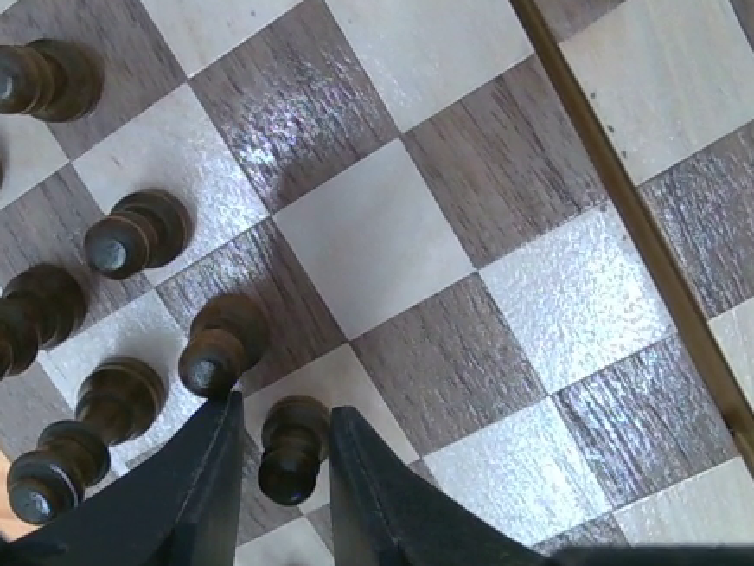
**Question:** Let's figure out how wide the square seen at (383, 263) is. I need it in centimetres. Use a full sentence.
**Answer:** The span of the square seen at (383, 263) from edge to edge is 2.9 cm.

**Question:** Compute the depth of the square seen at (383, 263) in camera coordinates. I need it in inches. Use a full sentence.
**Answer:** The z-distance from the camera to the square seen at (383, 263) is 5.9 in.

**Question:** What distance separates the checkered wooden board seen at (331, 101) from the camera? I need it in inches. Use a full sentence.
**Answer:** The estimated depth of the checkered wooden board seen at (331, 101) from the camera is 5.6 in.

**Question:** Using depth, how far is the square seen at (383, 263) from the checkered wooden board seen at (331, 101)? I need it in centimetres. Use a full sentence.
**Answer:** The direct distance between the square seen at (383, 263) and the checkered wooden board seen at (331, 101) works out to 3.3 cm.

